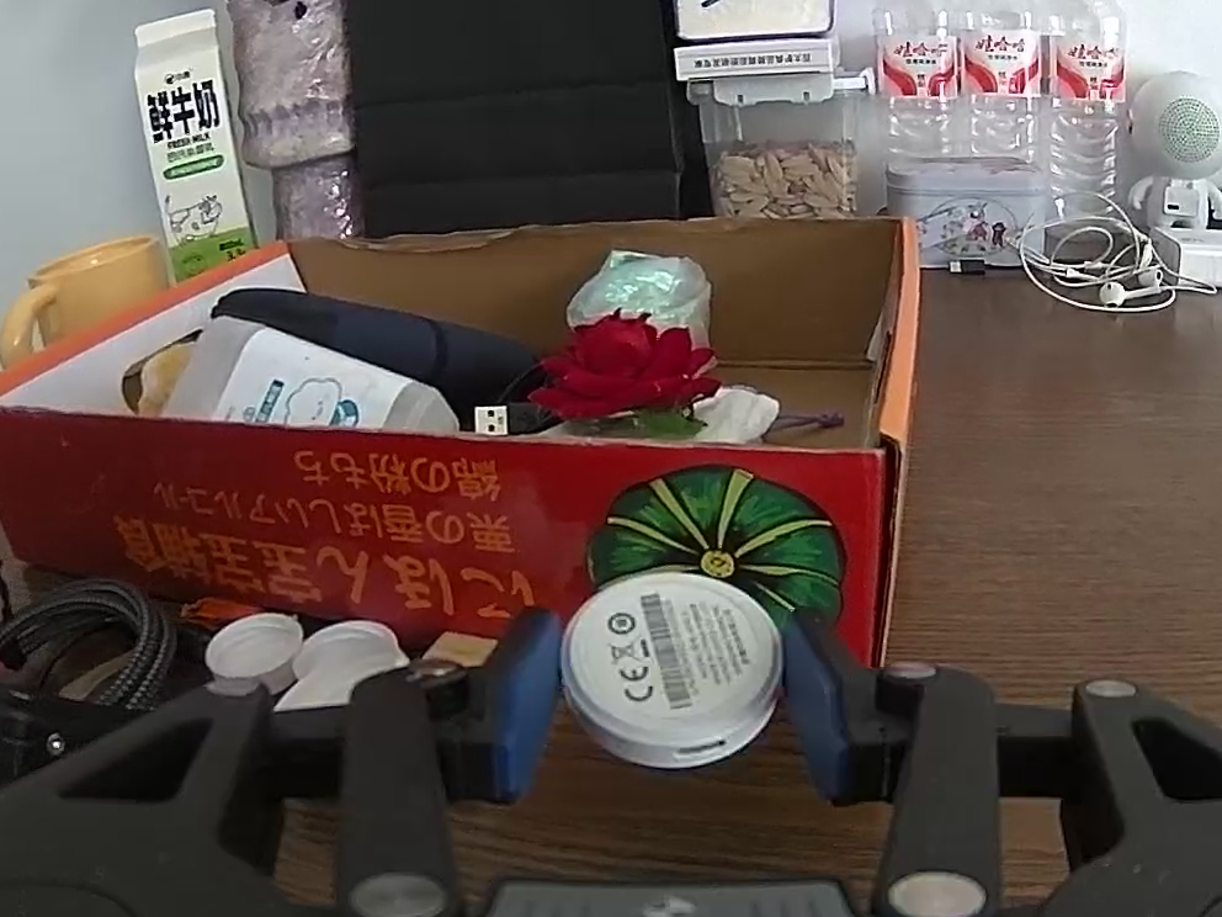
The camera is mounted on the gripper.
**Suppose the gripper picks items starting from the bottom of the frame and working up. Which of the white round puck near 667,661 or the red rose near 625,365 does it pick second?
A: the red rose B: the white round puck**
A

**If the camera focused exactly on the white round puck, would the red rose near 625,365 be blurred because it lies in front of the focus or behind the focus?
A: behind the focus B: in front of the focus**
A

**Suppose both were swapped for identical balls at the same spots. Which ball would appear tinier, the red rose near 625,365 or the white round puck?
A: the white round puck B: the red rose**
B

